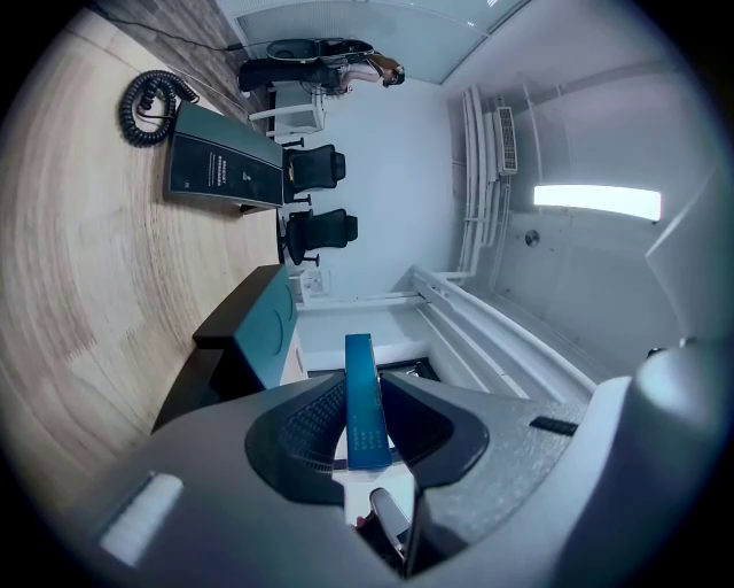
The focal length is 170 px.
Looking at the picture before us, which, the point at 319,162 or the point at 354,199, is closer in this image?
the point at 319,162

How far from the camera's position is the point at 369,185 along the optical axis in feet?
7.014

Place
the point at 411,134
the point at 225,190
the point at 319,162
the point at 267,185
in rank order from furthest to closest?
the point at 411,134
the point at 319,162
the point at 267,185
the point at 225,190

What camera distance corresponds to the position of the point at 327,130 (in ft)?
5.827

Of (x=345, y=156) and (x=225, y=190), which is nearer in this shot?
(x=225, y=190)

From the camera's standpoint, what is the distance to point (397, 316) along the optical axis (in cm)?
230.8

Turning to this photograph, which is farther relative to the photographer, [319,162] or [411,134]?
[411,134]

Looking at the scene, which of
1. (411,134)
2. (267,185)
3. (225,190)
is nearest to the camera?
(225,190)

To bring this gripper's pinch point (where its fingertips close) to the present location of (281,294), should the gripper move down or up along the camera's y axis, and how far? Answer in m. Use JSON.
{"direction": "up", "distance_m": 0.045}

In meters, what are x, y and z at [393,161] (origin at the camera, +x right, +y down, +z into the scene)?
(0.391, -1.782, 2.051)

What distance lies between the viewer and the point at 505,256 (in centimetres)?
218.9

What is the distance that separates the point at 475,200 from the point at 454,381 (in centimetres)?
233.7

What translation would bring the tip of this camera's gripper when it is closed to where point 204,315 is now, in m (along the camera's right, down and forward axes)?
(-0.238, -0.018, 0.085)

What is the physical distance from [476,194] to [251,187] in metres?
2.779

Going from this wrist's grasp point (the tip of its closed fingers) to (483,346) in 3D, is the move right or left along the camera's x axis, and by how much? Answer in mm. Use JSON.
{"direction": "right", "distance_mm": 958}

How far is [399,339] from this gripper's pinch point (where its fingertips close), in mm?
1806

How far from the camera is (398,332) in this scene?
76.45 inches

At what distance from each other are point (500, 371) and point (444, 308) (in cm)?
87.0

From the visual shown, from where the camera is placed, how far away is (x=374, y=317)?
231.1 cm

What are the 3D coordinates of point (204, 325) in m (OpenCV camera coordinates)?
(-0.219, 0.048, 0.184)

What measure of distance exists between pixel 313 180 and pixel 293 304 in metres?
1.981

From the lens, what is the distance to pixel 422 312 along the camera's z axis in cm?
234.3

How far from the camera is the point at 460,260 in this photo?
248.9 centimetres

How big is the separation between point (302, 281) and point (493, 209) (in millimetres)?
2762

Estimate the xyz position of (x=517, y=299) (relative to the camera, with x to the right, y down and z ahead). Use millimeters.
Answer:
(2186, 123, 2022)

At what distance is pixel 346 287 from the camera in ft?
8.593

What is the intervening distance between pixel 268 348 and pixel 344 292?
2.388m
